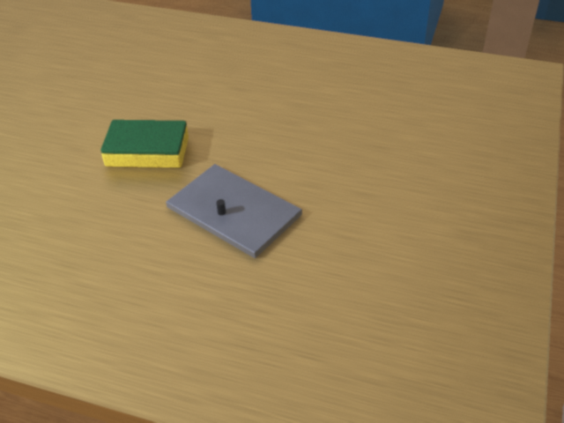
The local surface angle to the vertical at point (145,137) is 90 deg.
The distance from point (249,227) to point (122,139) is 190 mm.
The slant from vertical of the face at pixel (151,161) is 0 deg.
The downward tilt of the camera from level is 44 deg.
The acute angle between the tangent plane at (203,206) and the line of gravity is 90 deg.
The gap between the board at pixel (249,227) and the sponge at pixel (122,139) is 31 mm.
